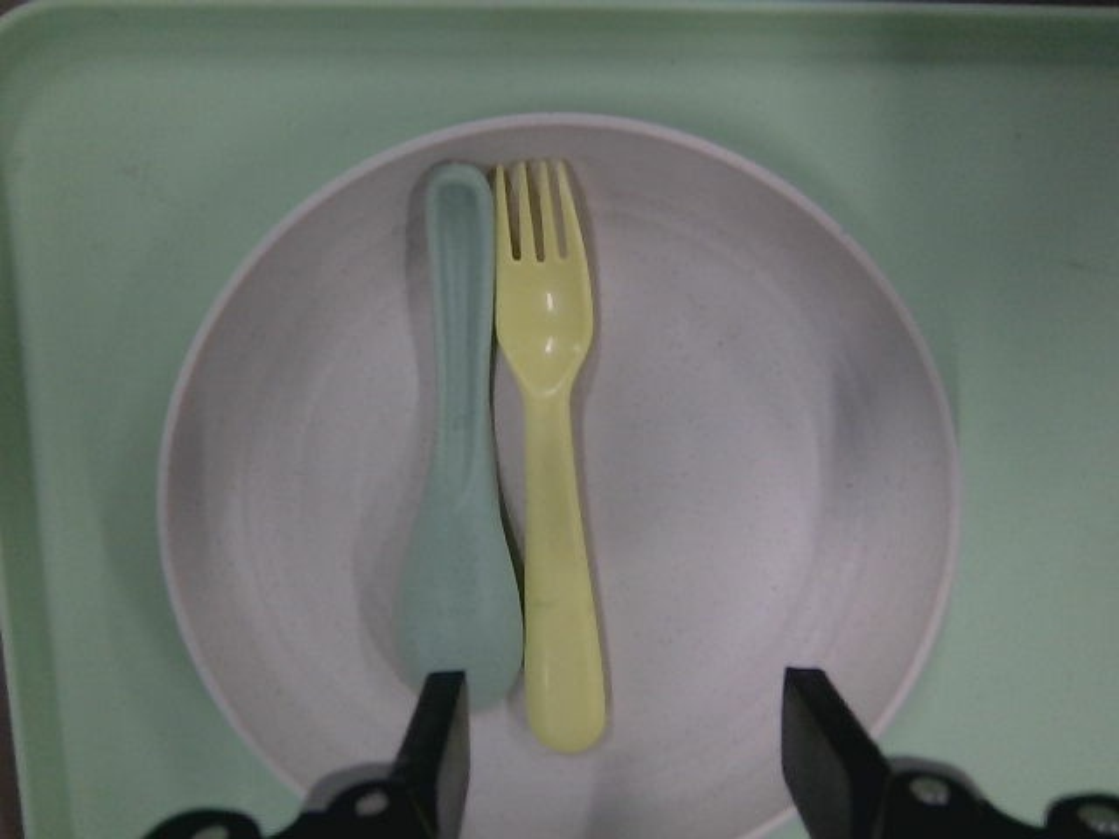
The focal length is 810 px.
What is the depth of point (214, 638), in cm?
21.1
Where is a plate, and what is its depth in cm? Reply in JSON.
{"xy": [766, 444], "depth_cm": 22.4}
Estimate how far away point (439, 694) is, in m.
0.142
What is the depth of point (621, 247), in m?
0.215
